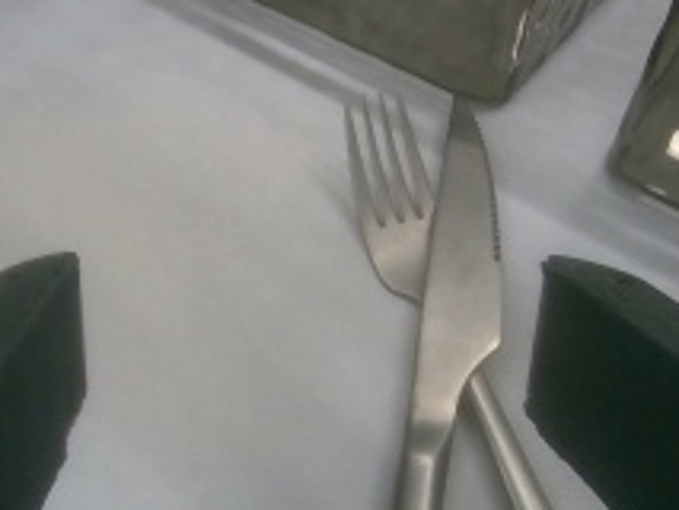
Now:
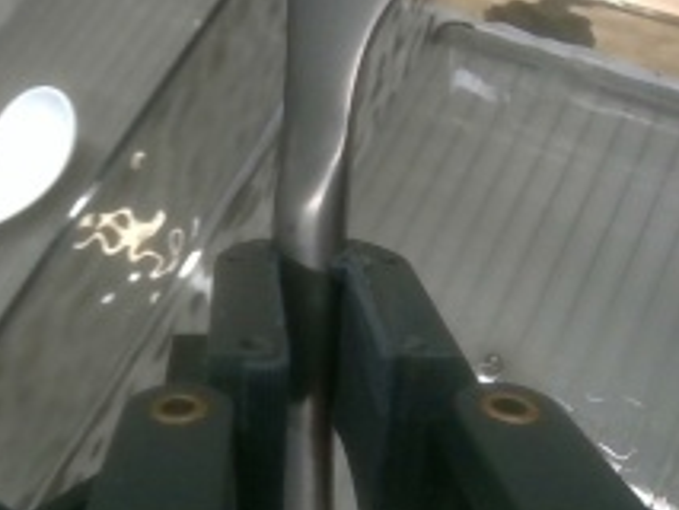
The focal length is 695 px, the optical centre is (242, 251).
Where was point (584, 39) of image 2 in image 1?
out of view
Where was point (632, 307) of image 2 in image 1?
out of view
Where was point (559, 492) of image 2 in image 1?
on the gripper
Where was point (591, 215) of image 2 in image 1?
out of view
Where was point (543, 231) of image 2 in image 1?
out of view
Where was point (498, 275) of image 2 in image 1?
out of view
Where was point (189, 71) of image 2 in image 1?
out of view
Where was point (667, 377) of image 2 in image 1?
out of view
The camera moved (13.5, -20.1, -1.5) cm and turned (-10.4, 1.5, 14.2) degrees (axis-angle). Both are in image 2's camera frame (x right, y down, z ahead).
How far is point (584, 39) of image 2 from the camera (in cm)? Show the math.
Match in image 1: out of view, so can't triangulate
Estimated depth ≈ 26.0 cm
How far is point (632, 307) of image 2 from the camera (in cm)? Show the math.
Match in image 1: out of view, so can't triangulate
Estimated depth ≈ 22.5 cm
